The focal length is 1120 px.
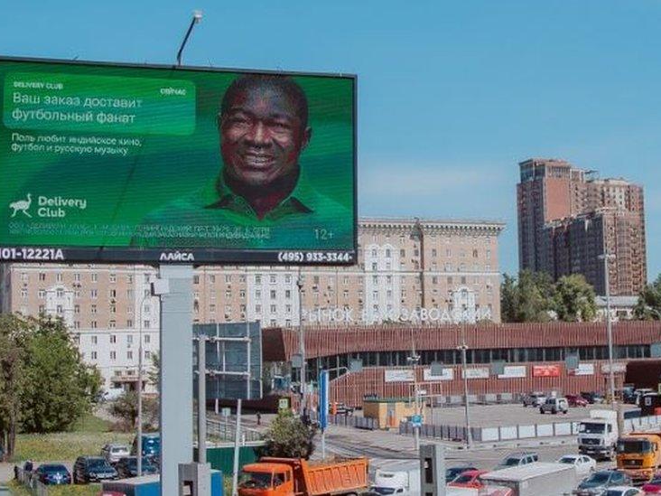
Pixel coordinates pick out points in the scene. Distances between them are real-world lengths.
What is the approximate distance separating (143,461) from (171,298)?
35902mm

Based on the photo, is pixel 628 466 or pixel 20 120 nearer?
pixel 20 120

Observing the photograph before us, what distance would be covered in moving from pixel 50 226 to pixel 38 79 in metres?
3.04

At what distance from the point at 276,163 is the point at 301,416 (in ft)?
152

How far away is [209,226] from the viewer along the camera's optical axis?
24.0 metres

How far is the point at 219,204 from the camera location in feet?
79.2

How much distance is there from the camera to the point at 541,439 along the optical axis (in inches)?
2927

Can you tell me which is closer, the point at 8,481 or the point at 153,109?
the point at 153,109

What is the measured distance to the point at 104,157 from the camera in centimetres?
2329

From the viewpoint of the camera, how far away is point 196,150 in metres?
24.0

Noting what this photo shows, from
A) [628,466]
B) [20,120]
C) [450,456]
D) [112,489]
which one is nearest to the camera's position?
[20,120]

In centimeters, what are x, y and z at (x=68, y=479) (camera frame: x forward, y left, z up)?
(5658, 1329, -1171)

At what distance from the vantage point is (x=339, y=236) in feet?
81.7

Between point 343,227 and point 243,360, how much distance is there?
3699 millimetres

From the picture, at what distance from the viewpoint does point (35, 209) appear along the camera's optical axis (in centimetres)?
2281

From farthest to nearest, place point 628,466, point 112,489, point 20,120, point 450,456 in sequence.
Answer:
point 450,456 → point 628,466 → point 112,489 → point 20,120

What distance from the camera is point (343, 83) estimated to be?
25.0m

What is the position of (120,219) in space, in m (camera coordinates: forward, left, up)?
(23.38, 4.39, 0.59)

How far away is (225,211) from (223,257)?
3.28 feet

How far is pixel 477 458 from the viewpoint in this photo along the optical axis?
6392 centimetres

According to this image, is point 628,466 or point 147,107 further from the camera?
point 628,466

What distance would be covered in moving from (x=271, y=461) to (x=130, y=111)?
22.8 m

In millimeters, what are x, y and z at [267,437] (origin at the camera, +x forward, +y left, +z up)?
(61131, 3436, -10380)
